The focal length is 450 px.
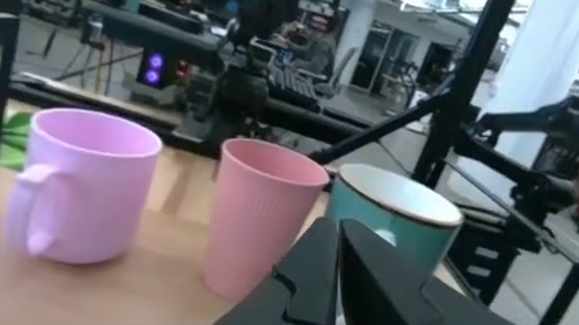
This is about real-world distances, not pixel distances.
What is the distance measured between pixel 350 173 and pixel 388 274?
11.13 inches

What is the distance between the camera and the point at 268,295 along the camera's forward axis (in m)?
0.066

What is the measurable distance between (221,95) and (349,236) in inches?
27.58

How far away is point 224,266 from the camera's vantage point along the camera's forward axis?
0.336m

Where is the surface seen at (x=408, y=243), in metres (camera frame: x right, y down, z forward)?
(0.084, 0.058, 0.315)

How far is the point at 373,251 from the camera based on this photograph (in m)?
0.085

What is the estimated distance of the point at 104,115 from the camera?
1.153 feet

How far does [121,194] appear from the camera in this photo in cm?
30.8

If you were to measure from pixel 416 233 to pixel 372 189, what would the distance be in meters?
0.049

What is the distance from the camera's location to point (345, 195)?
0.331 meters

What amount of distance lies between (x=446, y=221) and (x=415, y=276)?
0.273m

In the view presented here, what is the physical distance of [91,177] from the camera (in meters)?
0.291

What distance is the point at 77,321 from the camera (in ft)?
0.906

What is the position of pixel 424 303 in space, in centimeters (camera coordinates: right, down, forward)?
(2.0, 2.1, 6.4)

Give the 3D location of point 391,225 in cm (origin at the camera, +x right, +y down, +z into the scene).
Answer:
(7.2, 4.5, 31.3)

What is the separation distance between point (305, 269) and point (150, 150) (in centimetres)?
29.4

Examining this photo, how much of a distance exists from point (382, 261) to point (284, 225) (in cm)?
25.1

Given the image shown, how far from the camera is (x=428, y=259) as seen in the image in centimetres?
32.5
